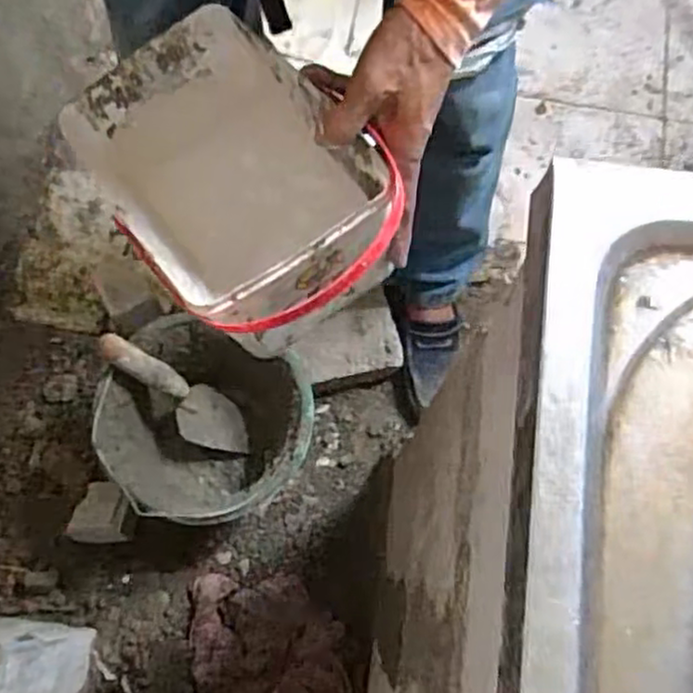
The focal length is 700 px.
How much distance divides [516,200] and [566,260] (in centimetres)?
104.5

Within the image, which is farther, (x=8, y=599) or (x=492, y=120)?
(x=8, y=599)

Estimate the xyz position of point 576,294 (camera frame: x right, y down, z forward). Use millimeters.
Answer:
(80, -18, 244)

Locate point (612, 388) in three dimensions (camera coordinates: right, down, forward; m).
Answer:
(0.092, 0.015, 0.240)

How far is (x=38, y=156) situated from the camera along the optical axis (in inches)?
47.61

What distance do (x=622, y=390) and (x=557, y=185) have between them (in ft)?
0.26

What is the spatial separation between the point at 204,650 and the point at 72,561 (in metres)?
0.22

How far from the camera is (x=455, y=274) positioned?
105.1cm

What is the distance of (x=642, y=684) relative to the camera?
0.713 feet

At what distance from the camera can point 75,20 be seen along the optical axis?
3.983 feet

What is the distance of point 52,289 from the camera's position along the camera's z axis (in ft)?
3.85

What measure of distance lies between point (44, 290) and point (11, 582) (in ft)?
1.57

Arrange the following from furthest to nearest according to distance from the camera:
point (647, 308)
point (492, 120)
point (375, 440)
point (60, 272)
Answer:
point (60, 272) > point (375, 440) > point (492, 120) > point (647, 308)

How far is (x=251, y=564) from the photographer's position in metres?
0.99

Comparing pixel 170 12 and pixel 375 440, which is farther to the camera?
pixel 375 440

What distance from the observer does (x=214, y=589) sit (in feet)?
3.20

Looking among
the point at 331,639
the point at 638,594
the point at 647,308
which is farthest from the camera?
the point at 331,639

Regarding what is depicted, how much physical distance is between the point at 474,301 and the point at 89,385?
0.64 meters

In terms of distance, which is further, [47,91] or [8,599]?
[47,91]

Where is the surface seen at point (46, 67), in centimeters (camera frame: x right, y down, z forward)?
(-51.0, -47.5, 119.0)

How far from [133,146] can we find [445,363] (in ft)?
2.02

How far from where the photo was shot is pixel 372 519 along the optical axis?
1.02 m

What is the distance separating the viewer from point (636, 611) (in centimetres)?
22.2
